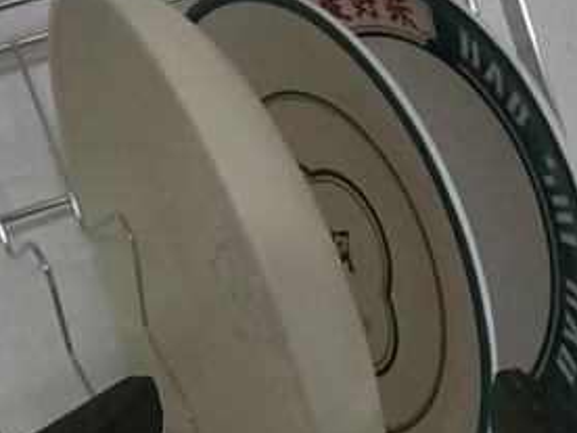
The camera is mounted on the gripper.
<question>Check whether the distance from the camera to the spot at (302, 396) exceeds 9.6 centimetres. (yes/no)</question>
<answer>yes</answer>
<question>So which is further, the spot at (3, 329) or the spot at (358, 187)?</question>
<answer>the spot at (3, 329)</answer>
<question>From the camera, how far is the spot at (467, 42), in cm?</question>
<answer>21.7 centimetres</answer>
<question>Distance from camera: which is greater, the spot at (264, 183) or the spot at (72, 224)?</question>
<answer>the spot at (72, 224)</answer>
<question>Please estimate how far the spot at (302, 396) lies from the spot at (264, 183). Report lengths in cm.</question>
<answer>4.2 centimetres</answer>
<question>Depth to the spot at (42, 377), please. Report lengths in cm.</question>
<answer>34.6 centimetres</answer>
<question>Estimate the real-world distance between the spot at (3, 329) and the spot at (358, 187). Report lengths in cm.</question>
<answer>18.2 centimetres</answer>
